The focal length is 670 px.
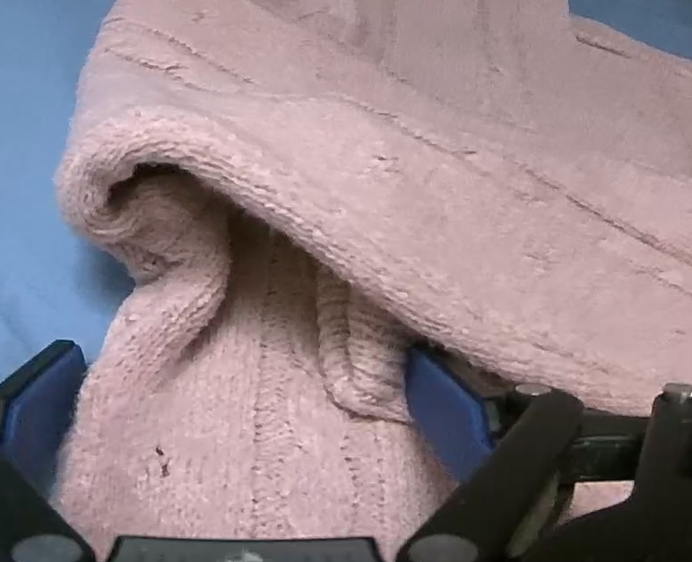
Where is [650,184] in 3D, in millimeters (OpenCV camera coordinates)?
(107, -31, 215)

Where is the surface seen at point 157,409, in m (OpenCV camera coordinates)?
(-0.041, 0.029, 0.142)

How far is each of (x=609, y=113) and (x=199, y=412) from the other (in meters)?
0.22

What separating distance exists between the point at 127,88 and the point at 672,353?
16.6cm

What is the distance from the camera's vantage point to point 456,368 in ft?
0.44

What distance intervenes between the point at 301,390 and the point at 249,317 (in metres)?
0.02

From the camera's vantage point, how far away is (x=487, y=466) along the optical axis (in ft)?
0.28

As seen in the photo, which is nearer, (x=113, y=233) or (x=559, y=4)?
(x=113, y=233)

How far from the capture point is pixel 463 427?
0.389 ft

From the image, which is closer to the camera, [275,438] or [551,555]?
[551,555]

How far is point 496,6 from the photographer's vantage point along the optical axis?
301 millimetres

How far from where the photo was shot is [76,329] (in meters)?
0.15

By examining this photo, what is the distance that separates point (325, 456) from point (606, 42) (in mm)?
272

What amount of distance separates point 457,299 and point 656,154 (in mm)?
171

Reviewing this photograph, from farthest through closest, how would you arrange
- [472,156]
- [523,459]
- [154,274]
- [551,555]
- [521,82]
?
[521,82] → [472,156] → [154,274] → [523,459] → [551,555]

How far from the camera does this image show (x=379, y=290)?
0.439 ft

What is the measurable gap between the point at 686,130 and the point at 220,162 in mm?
248

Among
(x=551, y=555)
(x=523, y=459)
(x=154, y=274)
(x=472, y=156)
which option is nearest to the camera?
(x=551, y=555)

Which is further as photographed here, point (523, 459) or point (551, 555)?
point (523, 459)

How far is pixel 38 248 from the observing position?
0.17 m

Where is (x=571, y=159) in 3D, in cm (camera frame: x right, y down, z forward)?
(7.6, -3.8, 21.1)

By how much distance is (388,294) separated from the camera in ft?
0.44

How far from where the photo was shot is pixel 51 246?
0.555 ft
